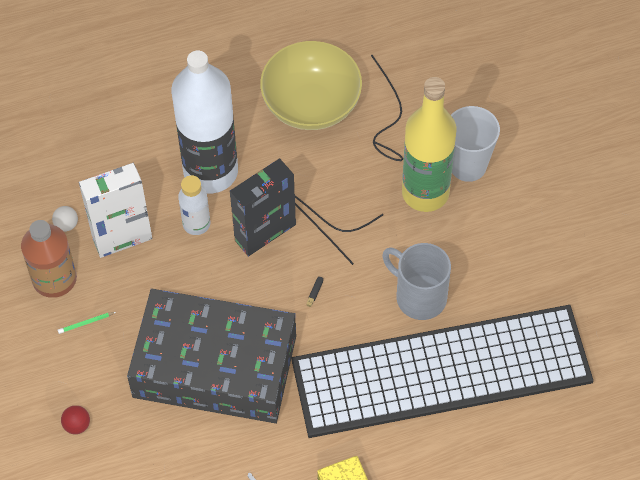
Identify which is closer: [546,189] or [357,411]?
[357,411]

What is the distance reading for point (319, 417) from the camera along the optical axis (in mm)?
2635

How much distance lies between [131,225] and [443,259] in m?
0.48

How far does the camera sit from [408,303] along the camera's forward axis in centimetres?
269.6

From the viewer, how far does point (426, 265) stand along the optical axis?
2.73 m

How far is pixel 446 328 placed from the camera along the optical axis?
8.880ft

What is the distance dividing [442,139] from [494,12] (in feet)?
1.44

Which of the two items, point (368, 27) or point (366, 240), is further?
point (368, 27)

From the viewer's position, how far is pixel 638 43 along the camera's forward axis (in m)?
2.97

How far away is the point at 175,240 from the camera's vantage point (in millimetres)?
2799

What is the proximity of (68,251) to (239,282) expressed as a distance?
0.884 ft

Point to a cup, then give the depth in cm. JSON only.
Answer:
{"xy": [473, 142], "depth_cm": 285.1}

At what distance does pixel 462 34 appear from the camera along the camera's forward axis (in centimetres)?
298.3

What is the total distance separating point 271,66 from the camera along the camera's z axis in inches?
114.37

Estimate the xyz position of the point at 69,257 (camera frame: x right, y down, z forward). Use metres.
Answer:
(-0.378, 0.026, 2.698)

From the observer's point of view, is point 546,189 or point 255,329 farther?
point 546,189

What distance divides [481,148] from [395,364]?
15.79 inches

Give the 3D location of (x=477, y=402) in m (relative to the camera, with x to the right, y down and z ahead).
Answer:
(0.233, 0.241, 2.649)
